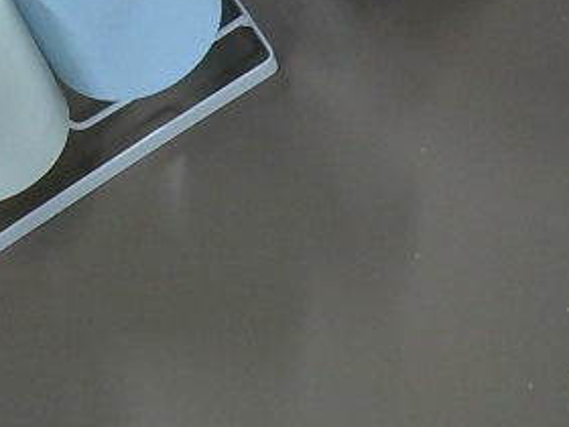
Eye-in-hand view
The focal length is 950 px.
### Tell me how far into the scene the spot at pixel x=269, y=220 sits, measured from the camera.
Around 45.1 cm

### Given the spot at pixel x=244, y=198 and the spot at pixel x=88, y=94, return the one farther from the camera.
The spot at pixel x=244, y=198

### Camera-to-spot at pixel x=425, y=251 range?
Around 43.6 cm

